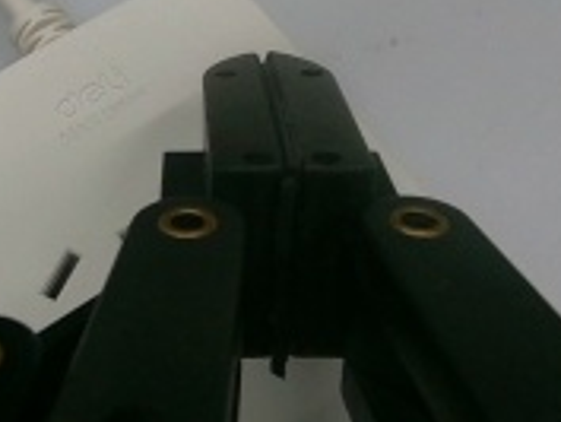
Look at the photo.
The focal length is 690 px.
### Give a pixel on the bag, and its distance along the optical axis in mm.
This photo doesn't show any bag.

### From where this photo was taken, how far away is the spot at pixel (477, 337), in mm? Use a full sentence.
The distance from the camera to the spot at pixel (477, 337) is 64 mm.

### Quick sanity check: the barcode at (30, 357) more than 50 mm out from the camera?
I can't tell, because I don't see any barcode.

### I want to know how far the strip at (68, 138) is from the camera. (Unit: mm) Use a full sentence.
The distance from the camera to the strip at (68, 138) comes out to 115 mm.

